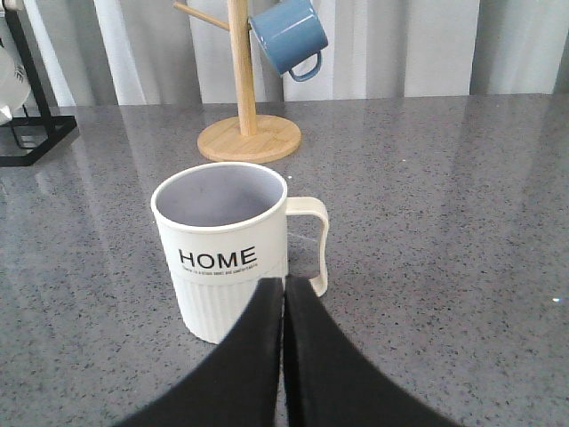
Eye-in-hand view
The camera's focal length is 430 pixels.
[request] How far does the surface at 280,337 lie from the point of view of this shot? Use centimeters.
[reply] It's 9.0 centimeters away.
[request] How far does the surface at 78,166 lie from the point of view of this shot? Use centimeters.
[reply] It's 52.2 centimeters away.
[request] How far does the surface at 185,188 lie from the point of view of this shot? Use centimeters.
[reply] It's 29.2 centimeters away.
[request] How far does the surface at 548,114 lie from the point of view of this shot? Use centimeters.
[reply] It's 58.2 centimeters away.
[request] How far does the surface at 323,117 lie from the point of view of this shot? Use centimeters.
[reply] It's 61.4 centimeters away.
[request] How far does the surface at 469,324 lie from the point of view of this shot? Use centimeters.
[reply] It's 29.4 centimeters away.
